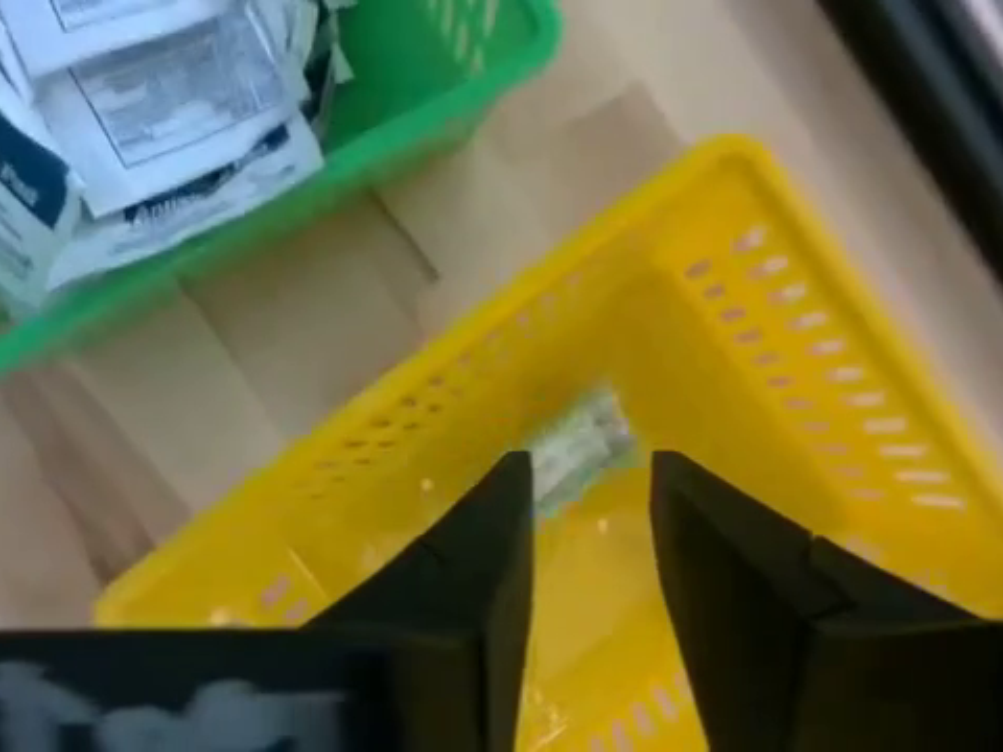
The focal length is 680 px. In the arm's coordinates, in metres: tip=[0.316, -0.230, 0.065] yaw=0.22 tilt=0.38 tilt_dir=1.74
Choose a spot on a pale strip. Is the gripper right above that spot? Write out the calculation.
Pale strip: at (579, 452)
Where the gripper would land: (580, 456)
Error right in the image ≈ 0.000 m
Error up in the image ≈ 0.001 m
Image right, in the arm's axes = (cos(yaw), sin(yaw)) = (cos(0.22), sin(0.22)) = (0.976, 0.218)
Image up, in the arm's axes = (-sin(yaw), cos(yaw)) = (-0.218, 0.976)
Move = error right · image right + error up · image up = 0.000 · (0.976, 0.218) + 0.001 · (-0.218, 0.976) = (0.000, 0.001) m
New position = tip + move = (0.316, -0.230) + (0.000, 0.001) = (0.316, -0.229) m
Distance to move = √(0.000² + 0.001²) = 0.001 m
Lined up (within 0.02 m)? 0.001 < 0.02, so yes
